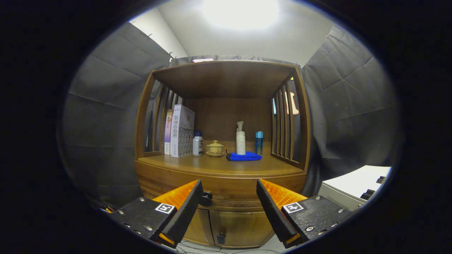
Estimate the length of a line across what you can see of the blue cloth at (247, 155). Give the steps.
Actual span ≈ 14.4 cm
Edge pixels: (226, 157), (261, 155)
Span in pixels = √((261 − 226)² + (157 − 155)²) = 35 px
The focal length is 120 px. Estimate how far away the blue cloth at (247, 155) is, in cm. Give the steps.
Depth = focal length × actual span / span in pixels = 120 × 14.4 / 35 = 49.4 cm
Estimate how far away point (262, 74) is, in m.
0.366
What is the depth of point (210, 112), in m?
0.648
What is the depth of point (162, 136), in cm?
45.8
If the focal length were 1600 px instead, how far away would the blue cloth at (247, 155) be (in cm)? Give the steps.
Depth = focal length × actual span / span in pixels = 1600 × 14.4 / 35 = 658.3 cm
